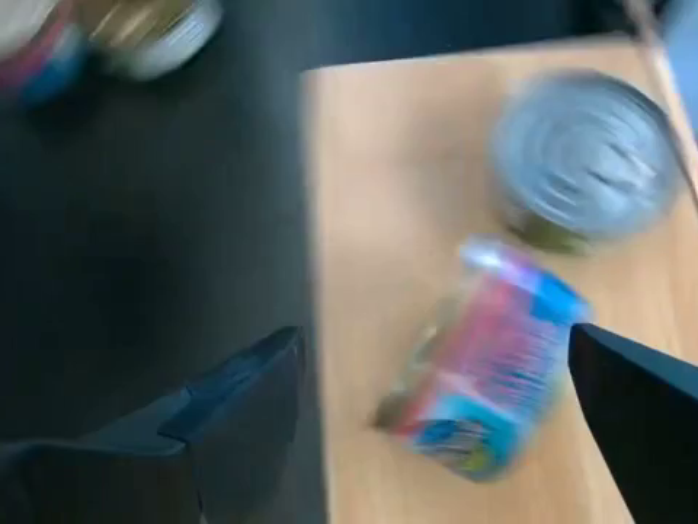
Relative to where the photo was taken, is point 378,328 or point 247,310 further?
point 247,310

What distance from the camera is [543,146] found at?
209 mm

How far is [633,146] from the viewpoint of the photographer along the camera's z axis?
0.665 ft

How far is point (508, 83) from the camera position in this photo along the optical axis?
0.258 m

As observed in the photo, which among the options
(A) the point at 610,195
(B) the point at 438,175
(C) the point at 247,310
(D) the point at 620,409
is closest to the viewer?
(D) the point at 620,409

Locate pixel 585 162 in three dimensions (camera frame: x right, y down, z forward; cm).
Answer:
(10.7, -4.5, 20.3)

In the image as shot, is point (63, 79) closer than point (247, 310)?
No

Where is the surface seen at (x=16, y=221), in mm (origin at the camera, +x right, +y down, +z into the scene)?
(-202, -24, 311)

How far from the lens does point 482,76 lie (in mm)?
261

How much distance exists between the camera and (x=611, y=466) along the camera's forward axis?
3.31 inches

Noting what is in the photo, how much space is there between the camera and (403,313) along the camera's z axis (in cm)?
22.1

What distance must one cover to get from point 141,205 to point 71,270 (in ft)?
0.177

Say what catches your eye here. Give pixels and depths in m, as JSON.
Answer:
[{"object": "tin", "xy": [484, 379], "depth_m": 0.143}]

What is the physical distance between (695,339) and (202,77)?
33.2 centimetres

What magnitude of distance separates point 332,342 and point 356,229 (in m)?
0.057

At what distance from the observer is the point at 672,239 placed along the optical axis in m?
0.218

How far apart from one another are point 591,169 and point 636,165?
0.021 metres

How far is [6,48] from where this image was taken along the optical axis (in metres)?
0.315
